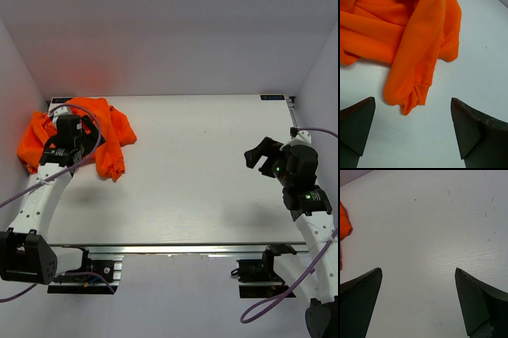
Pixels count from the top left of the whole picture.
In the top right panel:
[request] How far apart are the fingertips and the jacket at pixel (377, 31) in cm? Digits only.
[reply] 19.6
